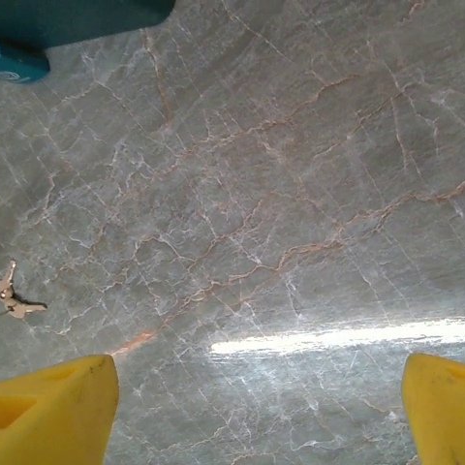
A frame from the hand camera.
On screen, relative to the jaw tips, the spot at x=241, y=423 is lower.
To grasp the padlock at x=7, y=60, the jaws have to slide left.
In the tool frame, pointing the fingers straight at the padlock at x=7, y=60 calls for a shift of 11.0 cm to the left and 6.7 cm up.
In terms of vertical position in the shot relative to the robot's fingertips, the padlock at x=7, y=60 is further up.
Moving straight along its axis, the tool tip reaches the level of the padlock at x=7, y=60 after 11.1 cm.
